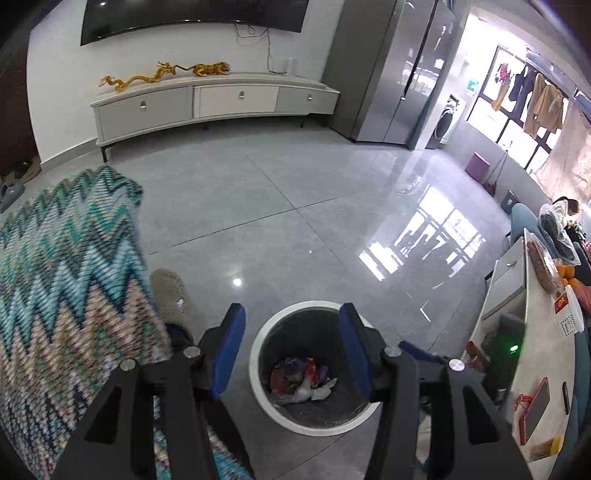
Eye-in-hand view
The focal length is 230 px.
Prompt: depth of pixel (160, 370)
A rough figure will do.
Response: 3 inches or so.

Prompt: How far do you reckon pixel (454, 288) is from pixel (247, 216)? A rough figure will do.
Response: Approximately 42 inches.

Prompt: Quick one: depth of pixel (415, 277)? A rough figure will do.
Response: Around 35 inches.

